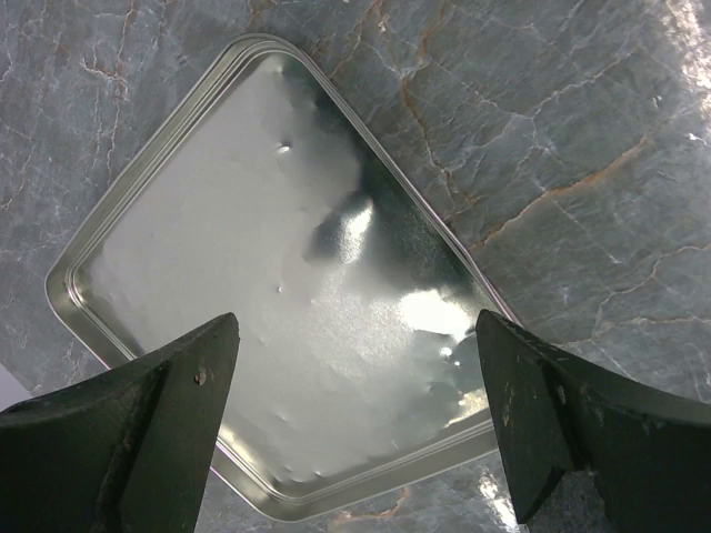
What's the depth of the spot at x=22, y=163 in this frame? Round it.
20 centimetres.
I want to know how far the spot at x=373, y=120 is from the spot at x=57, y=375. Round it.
25 centimetres.
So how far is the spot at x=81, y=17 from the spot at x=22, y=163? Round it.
8 centimetres.
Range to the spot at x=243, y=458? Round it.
25 centimetres.
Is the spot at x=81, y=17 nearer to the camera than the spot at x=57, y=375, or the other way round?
The spot at x=81, y=17.
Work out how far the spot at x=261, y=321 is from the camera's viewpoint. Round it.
20 centimetres.
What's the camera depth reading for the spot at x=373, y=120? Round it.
15 centimetres.
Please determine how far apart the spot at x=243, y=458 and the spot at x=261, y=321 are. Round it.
10 centimetres.
